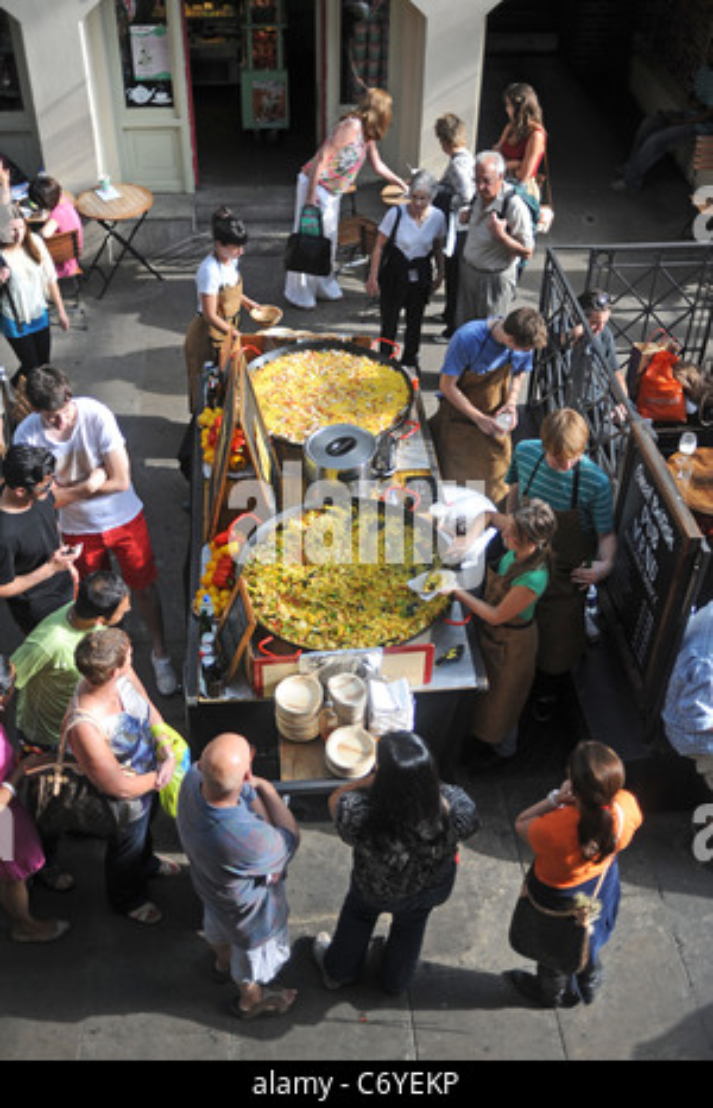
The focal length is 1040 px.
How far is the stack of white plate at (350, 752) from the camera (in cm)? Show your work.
Endpoints: (350, 725), (350, 779)
Actual span ≈ 25.4 cm
Apparent span = 779 − 725 = 54 px
Depth = focal length × actual span / apparent span = 1040 × 25.4 / 54 = 489.2 cm
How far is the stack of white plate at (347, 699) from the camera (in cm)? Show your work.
Endpoints: (347, 672), (347, 725)
Actual span ≈ 25.2 cm
Apparent span = 725 − 672 = 53 px
Depth = focal length × actual span / apparent span = 1040 × 25.2 / 53 = 494.5 cm
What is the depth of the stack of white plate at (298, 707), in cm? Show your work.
Endpoints: (299, 673), (299, 743)
Actual span ≈ 33.1 cm
Apparent span = 743 − 673 = 70 px
Depth = focal length × actual span / apparent span = 1040 × 33.1 / 70 = 491.8 cm
